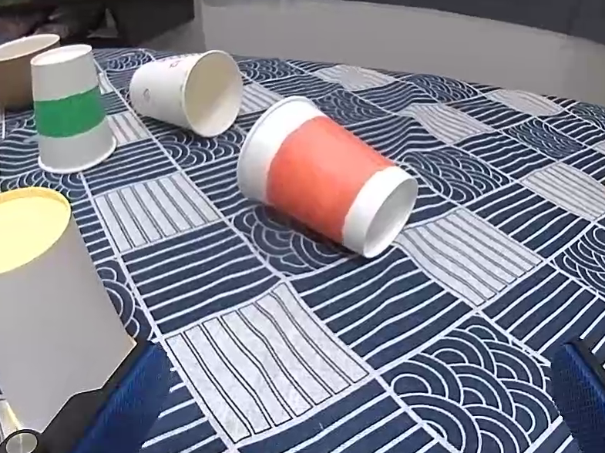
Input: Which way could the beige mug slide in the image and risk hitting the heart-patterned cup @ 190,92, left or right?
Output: Right
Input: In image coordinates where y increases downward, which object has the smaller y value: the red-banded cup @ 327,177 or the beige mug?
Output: The beige mug
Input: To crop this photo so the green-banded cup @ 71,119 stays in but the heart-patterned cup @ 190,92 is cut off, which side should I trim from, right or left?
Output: Right
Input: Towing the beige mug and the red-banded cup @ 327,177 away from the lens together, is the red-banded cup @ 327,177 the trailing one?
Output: Yes
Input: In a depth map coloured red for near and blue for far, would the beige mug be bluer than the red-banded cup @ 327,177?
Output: Yes
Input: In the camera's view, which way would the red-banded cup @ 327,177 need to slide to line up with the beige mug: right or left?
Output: Left
